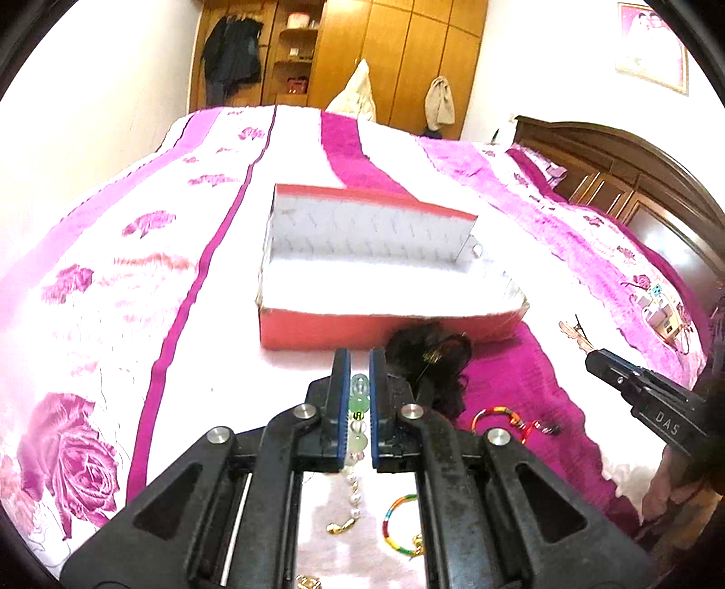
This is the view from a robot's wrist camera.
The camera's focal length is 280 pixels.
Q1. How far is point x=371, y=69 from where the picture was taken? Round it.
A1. About 1.96 metres.

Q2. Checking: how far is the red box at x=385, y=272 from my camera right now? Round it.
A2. I'd say 0.34 metres.

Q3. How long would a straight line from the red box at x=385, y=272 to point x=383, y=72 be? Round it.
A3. About 2.58 metres, straight-line.

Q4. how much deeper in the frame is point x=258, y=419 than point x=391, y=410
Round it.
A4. 0.09 metres, approximately.

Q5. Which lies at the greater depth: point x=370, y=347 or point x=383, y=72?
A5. Point x=383, y=72 is the more distant one.

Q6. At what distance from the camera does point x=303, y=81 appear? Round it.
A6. Estimated at 2.09 metres.

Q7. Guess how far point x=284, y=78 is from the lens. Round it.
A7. I'd estimate 2.19 metres.

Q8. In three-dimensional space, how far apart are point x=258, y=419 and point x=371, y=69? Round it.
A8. Around 2.76 metres, point to point.

